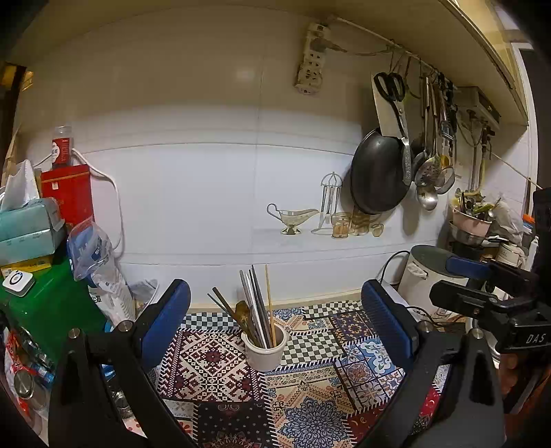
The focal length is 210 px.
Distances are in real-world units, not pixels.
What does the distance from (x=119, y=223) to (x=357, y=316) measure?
2.409 ft

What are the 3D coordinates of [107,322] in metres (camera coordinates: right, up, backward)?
(-0.345, -0.205, -0.295)

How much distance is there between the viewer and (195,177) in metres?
0.443

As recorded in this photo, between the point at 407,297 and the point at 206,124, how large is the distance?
76.7cm

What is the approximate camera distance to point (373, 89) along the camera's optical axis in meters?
0.403

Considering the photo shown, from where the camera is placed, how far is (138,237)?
449mm

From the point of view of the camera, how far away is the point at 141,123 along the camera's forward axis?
369 millimetres

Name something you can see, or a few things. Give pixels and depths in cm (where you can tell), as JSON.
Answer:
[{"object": "white ceramic holder", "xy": [264, 352], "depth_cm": 36.2}, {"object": "tissue box", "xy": [28, 227]}, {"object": "green box", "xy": [45, 303]}, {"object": "red box", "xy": [69, 196]}, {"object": "gold spoon", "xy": [242, 312], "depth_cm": 39.5}, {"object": "plastic bag", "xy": [100, 269], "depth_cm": 29.5}]

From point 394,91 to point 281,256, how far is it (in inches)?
20.72

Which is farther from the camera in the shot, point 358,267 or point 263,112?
point 358,267

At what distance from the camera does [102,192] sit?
388 mm

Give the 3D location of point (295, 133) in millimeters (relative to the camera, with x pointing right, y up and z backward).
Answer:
(45, 206, -461)

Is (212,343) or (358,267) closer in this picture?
(212,343)

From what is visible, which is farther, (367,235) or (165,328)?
(367,235)

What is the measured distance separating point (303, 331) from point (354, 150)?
50.9 cm

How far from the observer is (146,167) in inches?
15.96

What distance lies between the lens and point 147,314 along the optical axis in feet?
0.253

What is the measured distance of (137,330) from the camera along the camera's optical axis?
6.5cm
